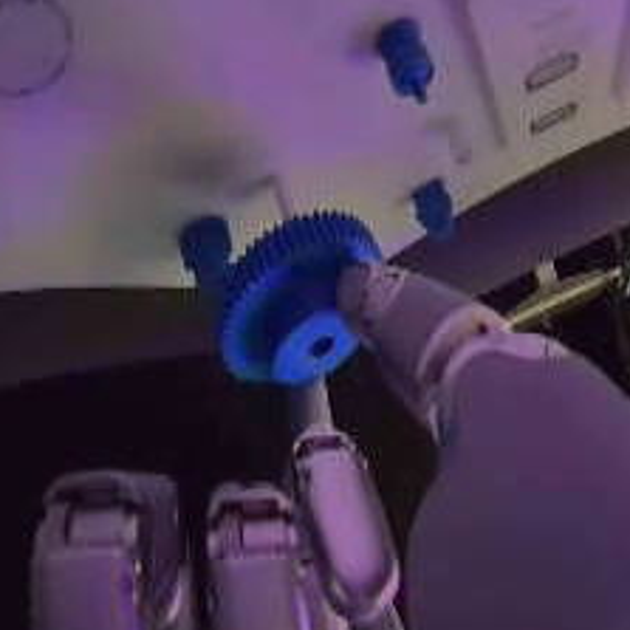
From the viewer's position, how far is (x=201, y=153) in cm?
13.2

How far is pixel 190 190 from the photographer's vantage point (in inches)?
5.72

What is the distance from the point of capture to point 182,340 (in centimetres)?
28.5

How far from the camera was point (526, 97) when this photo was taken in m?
0.14

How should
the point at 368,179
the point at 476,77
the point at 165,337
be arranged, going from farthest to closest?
the point at 165,337 > the point at 368,179 > the point at 476,77

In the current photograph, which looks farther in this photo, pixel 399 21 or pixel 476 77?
pixel 476 77

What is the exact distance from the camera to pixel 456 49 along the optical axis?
4.83 inches

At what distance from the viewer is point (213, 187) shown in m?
0.15

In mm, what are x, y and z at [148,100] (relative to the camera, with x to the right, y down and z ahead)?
(-48, -50, 104)

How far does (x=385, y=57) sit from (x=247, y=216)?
0.09 m

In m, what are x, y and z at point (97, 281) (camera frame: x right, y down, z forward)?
(-0.095, -0.016, 0.160)

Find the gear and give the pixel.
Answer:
(298, 295)

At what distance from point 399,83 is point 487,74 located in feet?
0.15

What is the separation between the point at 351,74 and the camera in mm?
125

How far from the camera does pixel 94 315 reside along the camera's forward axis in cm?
19.9

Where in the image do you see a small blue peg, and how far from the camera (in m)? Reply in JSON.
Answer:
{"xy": [201, 244], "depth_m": 0.162}

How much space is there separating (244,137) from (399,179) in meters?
0.09

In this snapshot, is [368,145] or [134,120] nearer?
[134,120]

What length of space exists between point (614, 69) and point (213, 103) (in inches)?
6.54
